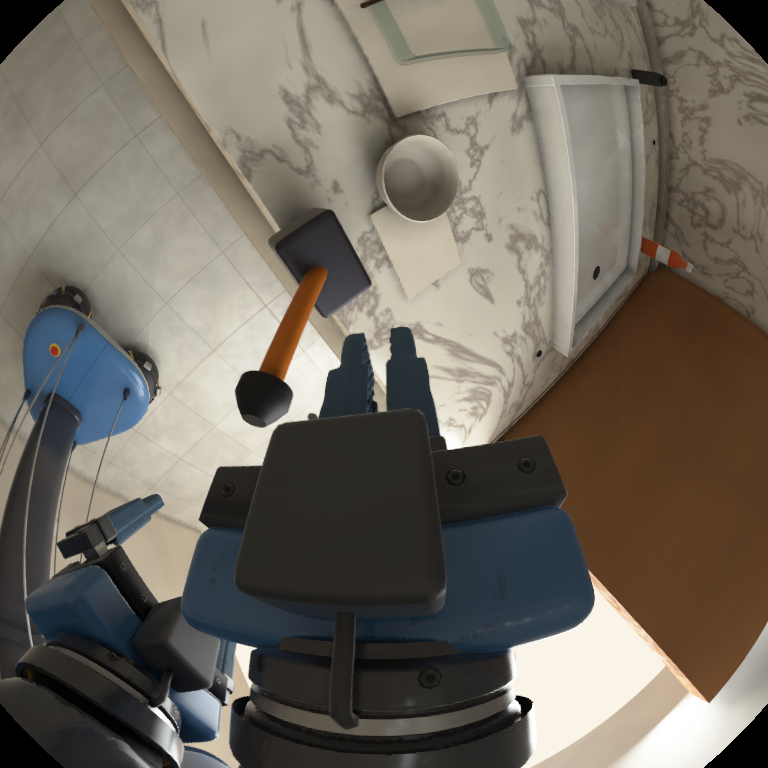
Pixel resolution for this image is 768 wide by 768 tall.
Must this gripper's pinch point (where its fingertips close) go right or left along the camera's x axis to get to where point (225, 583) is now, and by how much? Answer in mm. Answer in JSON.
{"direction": "left", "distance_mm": 34}

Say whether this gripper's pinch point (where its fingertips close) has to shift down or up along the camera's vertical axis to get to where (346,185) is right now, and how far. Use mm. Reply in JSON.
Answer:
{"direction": "up", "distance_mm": 192}

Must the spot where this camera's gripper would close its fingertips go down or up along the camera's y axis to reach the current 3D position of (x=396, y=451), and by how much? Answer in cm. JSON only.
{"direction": "down", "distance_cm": 2.8}

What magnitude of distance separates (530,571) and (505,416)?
2.633 ft

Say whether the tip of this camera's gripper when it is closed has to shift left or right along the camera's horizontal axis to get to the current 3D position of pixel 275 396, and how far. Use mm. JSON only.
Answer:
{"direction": "left", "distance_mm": 60}

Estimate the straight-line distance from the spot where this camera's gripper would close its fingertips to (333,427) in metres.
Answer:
0.10

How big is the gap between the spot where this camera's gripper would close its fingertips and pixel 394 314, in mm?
254

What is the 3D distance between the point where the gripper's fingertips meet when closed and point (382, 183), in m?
0.20

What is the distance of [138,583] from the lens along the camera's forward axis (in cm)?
8.4

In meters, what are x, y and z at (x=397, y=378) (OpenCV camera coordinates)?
(0.005, -0.002, 0.116)

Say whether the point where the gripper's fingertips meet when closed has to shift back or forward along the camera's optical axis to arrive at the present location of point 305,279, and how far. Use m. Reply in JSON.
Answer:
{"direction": "forward", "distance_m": 0.073}

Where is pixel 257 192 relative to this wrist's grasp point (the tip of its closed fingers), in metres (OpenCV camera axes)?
(-0.119, -0.166, 0.072)

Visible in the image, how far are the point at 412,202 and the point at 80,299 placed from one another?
1.07 meters

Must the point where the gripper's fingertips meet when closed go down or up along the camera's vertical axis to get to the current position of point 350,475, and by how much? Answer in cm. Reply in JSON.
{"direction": "down", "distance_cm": 3.1}

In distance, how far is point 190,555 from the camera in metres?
1.42

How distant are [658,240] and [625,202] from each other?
574 millimetres

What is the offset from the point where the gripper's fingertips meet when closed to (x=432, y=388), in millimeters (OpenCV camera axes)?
(88, 25, 378)

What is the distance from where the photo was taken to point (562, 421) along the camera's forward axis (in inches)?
31.15

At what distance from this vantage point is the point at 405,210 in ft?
0.98

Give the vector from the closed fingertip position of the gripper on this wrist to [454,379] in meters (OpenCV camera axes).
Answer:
(0.134, 0.008, 0.398)
